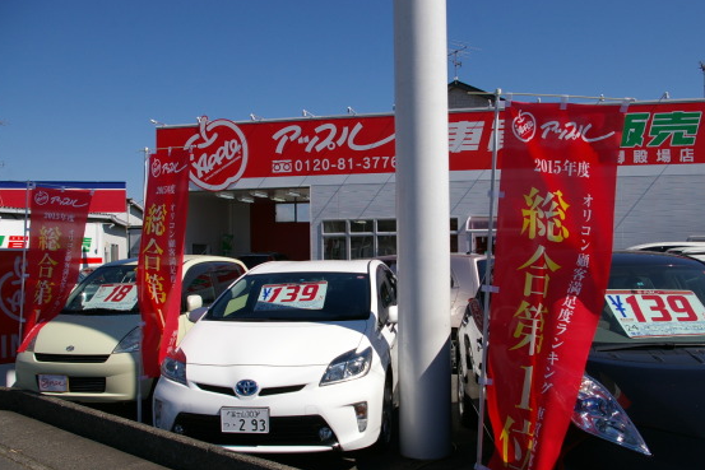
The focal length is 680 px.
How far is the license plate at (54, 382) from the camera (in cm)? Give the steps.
Edge pixels: (37, 383), (68, 383)
Real size ≈ 30.1 cm
Apparent size = 68 - 37 = 31 px
Depth = focal length · real size / apparent size = 680 · 30.1 / 31 = 660.3 cm
